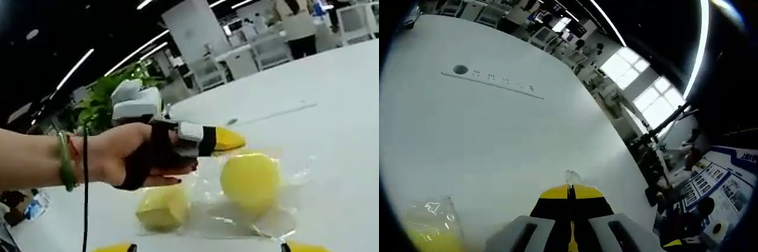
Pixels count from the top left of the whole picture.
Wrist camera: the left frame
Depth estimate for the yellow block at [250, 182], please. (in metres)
The camera is 0.287 metres from the yellow block at [250, 182].

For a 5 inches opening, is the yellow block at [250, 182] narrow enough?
yes

